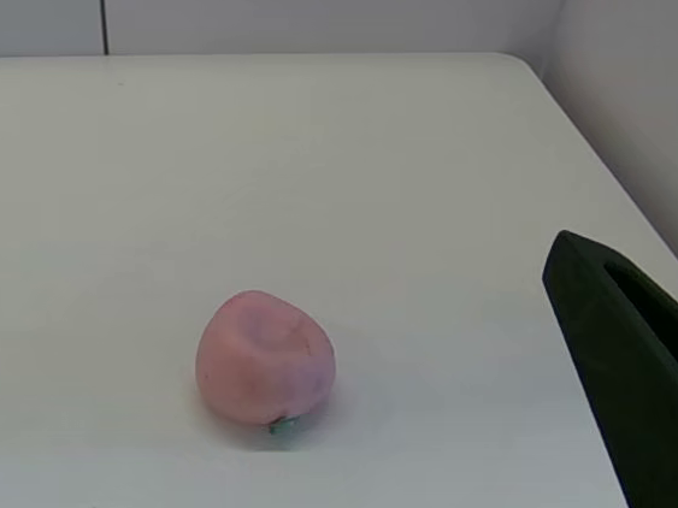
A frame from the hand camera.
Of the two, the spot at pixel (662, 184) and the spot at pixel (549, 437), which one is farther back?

the spot at pixel (662, 184)

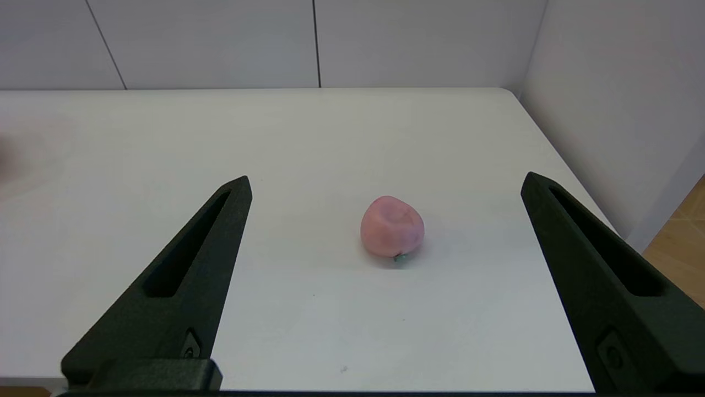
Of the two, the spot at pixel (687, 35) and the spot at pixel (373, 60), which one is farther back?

the spot at pixel (373, 60)

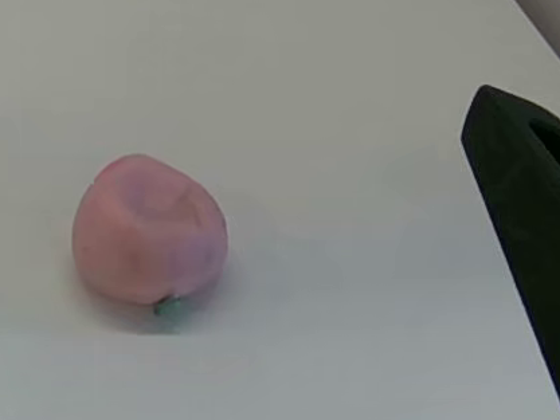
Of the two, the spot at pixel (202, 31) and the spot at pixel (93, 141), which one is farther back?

the spot at pixel (202, 31)

